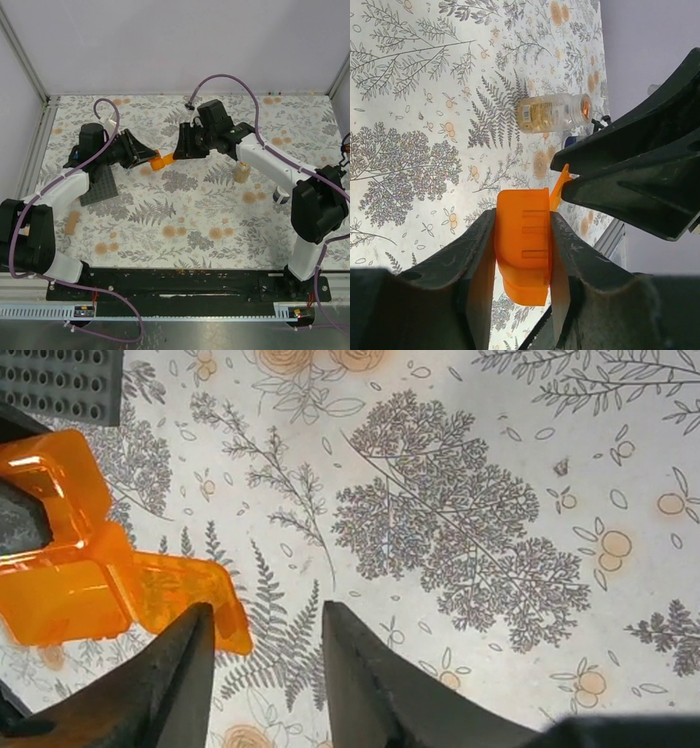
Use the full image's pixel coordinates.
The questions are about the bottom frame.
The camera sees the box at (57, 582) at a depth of 155mm.
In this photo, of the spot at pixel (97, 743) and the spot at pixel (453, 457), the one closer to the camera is the spot at pixel (97, 743).
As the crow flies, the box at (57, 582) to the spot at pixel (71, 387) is 246mm.
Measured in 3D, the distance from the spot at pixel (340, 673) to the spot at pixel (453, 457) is 176mm.
